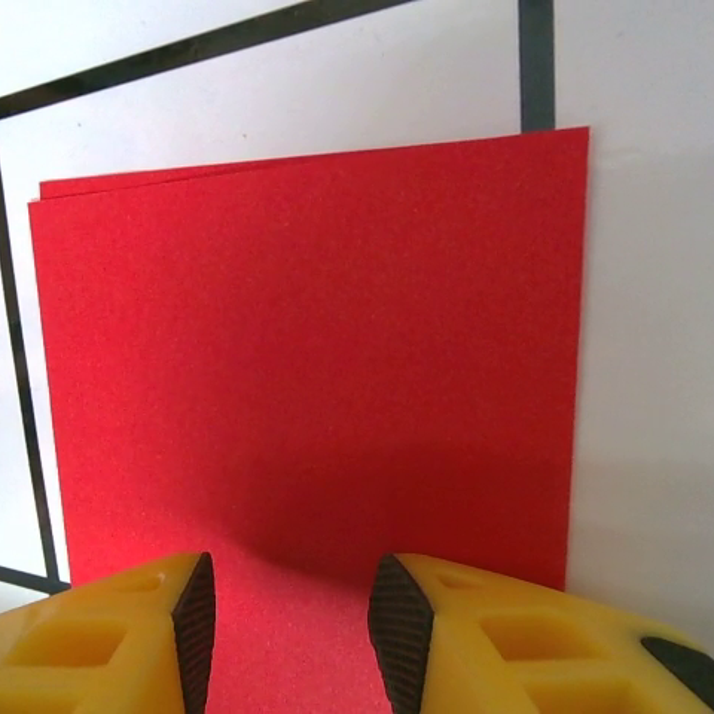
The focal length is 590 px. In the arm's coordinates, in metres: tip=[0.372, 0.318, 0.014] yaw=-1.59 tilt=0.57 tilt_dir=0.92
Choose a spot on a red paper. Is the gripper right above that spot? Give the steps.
Red paper: pixel (311, 357)
Spot straight below the gripper: (312, 570)
Offset right in the image ≈ 0.001 m
Offset up in the image ≈ 0.035 m
Image right, in the arm's axes = (cos(yaw), sin(yaw)) = (cos(-1.59), sin(-1.59)) = (-0.019, -1.000)
Image up, in the arm's axes = (-sin(yaw), cos(yaw)) = (1.000, -0.019)
Move = offset right × image right + offset up × image up = 0.001 × (-0.019, -1.000) + 0.035 × (1.000, -0.019) = (0.035, -0.002) m
Target = tip + move = (0.372, 0.318) + (0.035, -0.002) = (0.407, 0.316) m
Distance to move = √(0.035² + (-0.002)²) = 0.035 m
Lined up (within 0.02 m)? 0.035 ≥ 0.02, so no
